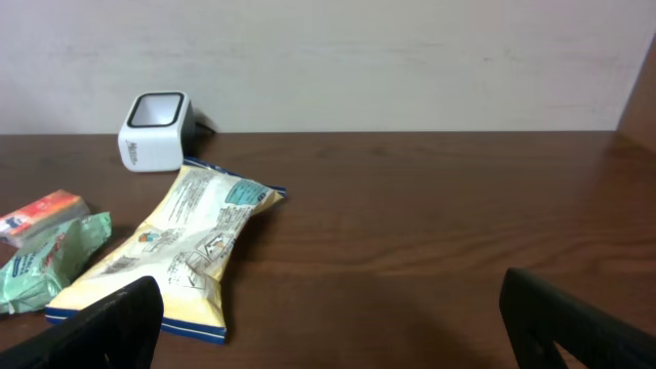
How far does the hand need to go straight ahead to be even with the small white scanner? Report lengths in centimetres. Use a full sentence.
The small white scanner lies ahead of the gripper tips, along the gripper axis, by 37.2cm.
Tell me the sideways distance I'd have to cover to line up with the small white scanner. Report lengths in centimetres. Use a full sentence.
To line the gripper up with the small white scanner, it needs to move 23.7cm left.
Along the approach direction, how far is the snack bag located at (x=176, y=250) past the fingertips? Report lengths in centimetres. Use a full sentence.
Along the gripper's pointing direction, the snack bag located at (x=176, y=250) lies ahead of the fingertips by 16.4cm.
Compute the distance along the gripper's forward axis from the finger tips to the small teal packet. Report lengths in centimetres. Use a full sentence.
The forward distance from the fingertips along the gripper's axis to the small teal packet is 14.5cm.
How much lateral travel brings the tool tip in line with the snack bag located at (x=176, y=250)? Report lengths in centimetres. Use a full sentence.
The lateral offset of the snack bag located at (x=176, y=250) from the gripper fingertips is 12.9cm left.
